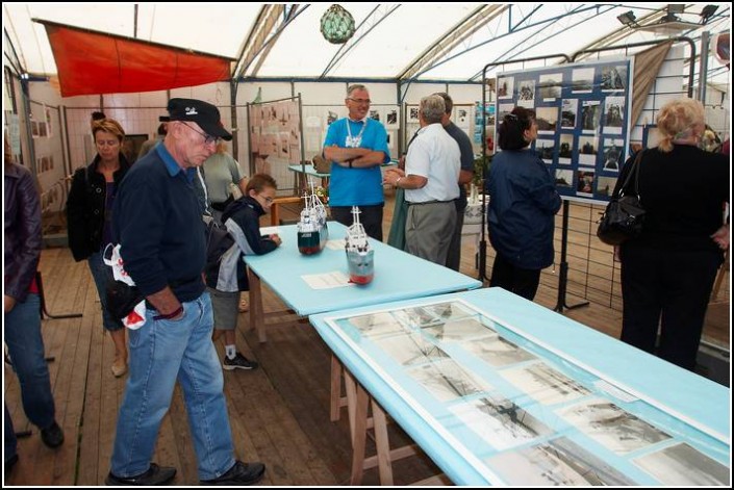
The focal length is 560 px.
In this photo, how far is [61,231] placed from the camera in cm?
719

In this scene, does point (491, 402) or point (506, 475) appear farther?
point (491, 402)

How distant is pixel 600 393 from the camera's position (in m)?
1.33

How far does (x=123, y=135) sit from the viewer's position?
2.84 meters

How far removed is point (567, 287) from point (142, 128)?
8341 millimetres

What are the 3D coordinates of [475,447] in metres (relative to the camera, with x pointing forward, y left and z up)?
(1.11, -0.22, -0.40)

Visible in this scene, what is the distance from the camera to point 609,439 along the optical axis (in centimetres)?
114

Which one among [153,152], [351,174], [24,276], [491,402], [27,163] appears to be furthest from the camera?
[27,163]

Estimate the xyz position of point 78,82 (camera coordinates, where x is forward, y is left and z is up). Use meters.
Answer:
(4.57, 2.35, 1.33)

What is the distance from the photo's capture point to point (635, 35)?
42.1 feet

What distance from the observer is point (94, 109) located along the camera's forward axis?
966 cm

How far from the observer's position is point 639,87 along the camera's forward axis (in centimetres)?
320

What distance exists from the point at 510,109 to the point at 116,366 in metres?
3.11

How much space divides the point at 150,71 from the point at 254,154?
11.2 feet

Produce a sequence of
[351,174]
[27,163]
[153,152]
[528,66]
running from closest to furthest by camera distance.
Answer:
1. [153,152]
2. [351,174]
3. [27,163]
4. [528,66]

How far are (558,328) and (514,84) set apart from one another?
2624 mm

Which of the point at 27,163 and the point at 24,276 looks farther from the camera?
the point at 27,163

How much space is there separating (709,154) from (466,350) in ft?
4.75

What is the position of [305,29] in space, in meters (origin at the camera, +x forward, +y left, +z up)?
(9.84, 1.08, 3.79)

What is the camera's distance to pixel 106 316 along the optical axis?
10.2ft

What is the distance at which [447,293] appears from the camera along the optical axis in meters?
2.22

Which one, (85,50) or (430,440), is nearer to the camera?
(430,440)

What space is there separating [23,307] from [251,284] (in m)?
1.55
